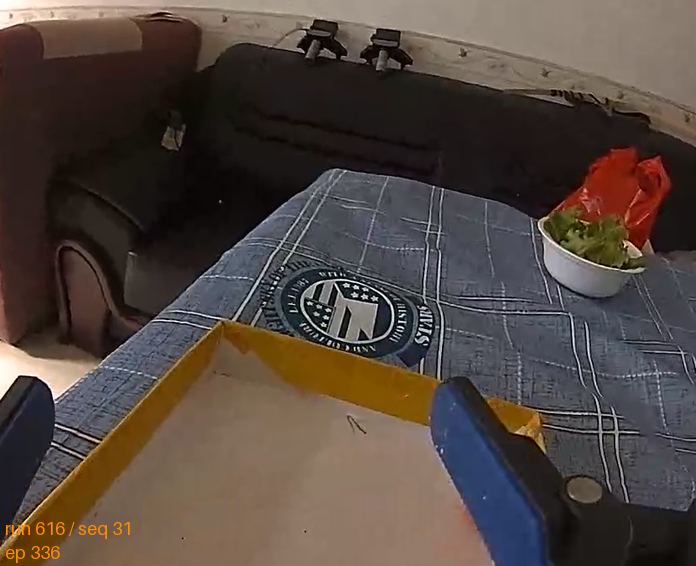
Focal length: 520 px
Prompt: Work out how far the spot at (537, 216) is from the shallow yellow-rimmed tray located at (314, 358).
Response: The real-world distance between the spot at (537, 216) and the shallow yellow-rimmed tray located at (314, 358) is approximately 1311 mm.

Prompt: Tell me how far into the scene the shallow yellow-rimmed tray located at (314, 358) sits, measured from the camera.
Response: From the viewpoint of this photo, the shallow yellow-rimmed tray located at (314, 358) is 339 mm away.

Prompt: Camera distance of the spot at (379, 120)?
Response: From the viewpoint of this photo, the spot at (379, 120) is 1508 mm away.

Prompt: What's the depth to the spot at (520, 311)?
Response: From the viewpoint of this photo, the spot at (520, 311) is 499 mm away.

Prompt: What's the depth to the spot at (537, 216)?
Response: The spot at (537, 216) has a depth from the camera of 1481 mm.

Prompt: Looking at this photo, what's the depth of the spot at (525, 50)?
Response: From where the picture was taken, the spot at (525, 50) is about 1558 mm away.

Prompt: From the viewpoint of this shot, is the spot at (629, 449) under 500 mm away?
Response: Yes.

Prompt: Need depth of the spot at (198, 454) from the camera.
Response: The distance between the camera and the spot at (198, 454) comes out to 278 mm.

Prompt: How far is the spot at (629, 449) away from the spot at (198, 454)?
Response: Measured point to point, the spot at (629, 449) and the spot at (198, 454) are 319 mm apart.

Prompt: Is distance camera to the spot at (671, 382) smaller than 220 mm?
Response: No.

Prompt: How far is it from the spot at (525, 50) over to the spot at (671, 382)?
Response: From the spot at (525, 50) to the spot at (671, 382) it is 1467 mm.

